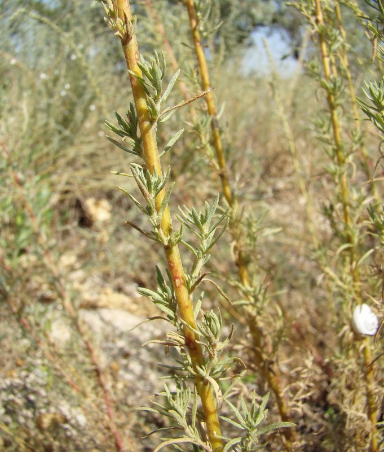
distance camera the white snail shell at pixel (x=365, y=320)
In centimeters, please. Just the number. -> 25.5
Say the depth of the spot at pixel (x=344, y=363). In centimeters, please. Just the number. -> 28.0
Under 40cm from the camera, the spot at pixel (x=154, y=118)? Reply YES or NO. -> YES
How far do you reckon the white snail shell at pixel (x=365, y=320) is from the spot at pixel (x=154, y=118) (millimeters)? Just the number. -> 123
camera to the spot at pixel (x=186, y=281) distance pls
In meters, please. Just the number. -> 0.210
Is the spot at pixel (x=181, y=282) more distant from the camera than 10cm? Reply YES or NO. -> YES
